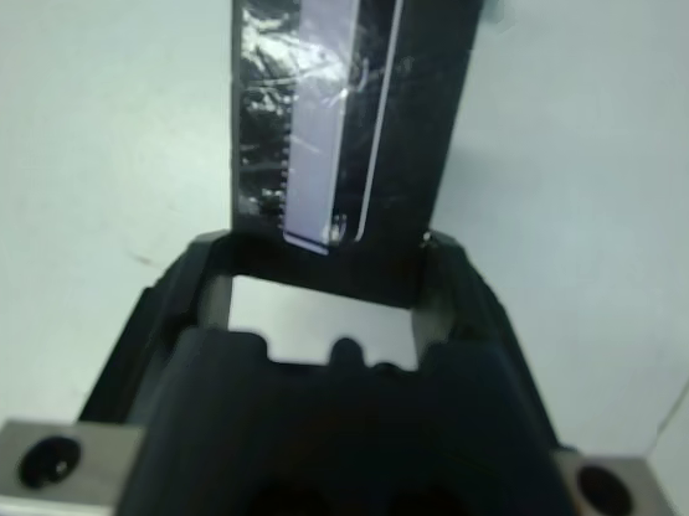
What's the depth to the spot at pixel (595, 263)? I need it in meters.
Estimated at 0.176 m.

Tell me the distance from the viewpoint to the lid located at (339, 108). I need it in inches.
Depth: 3.6 in.

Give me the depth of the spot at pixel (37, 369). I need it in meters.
It's roughly 0.169 m from the lens.

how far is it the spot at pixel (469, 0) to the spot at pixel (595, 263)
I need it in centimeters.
Approximately 14.1 cm.

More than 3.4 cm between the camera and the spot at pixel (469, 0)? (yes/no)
yes

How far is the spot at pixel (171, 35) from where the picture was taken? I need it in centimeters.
It's 19.1 cm away.

